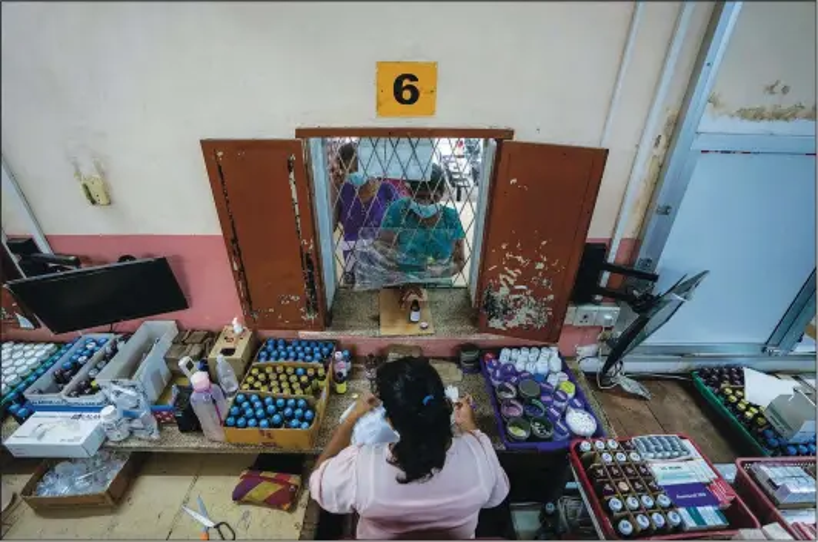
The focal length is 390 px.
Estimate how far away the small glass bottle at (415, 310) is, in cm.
232.2
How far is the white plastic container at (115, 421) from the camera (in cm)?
198.3
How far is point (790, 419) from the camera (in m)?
2.131
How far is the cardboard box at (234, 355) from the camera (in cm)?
222.5
